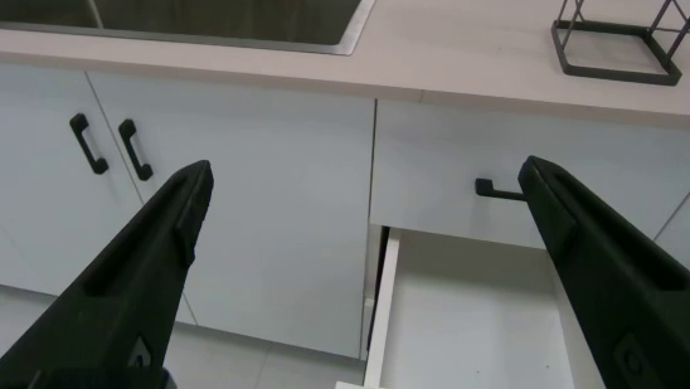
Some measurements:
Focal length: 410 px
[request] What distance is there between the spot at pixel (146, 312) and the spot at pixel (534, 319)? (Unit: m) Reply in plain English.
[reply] Around 0.743 meters.
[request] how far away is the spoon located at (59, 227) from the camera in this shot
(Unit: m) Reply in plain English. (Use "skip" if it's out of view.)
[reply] skip
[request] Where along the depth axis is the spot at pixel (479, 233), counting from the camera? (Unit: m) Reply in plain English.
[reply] Estimated at 0.594 meters.
